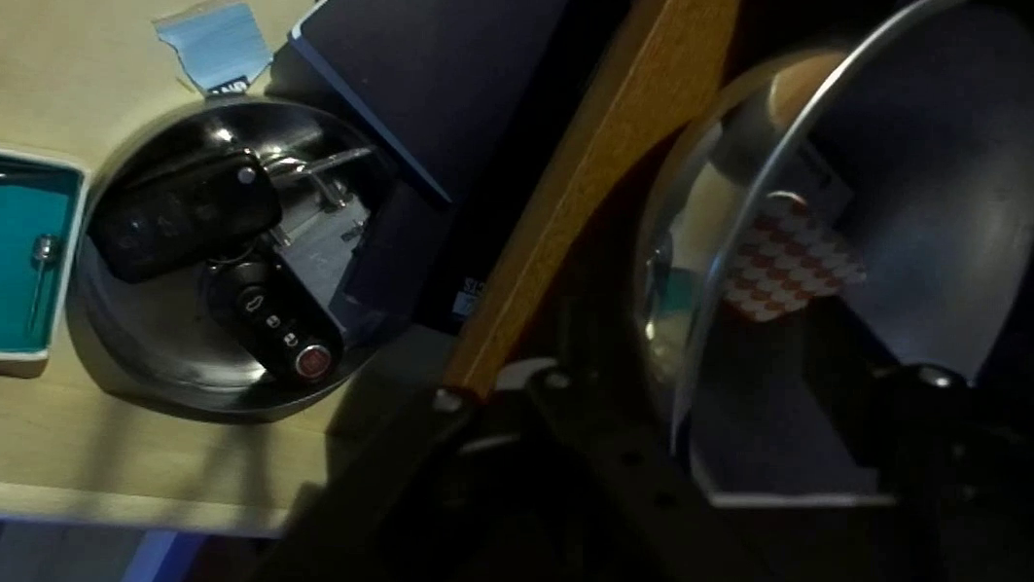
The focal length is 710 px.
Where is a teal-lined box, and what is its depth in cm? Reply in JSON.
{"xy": [4, 268], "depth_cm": 24.4}
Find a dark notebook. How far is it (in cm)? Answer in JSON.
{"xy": [441, 32], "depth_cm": 29.7}
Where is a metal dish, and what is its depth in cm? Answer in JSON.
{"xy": [227, 392], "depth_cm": 31.1}
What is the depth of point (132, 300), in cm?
27.9
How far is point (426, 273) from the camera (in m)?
0.32
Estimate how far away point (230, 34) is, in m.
0.27
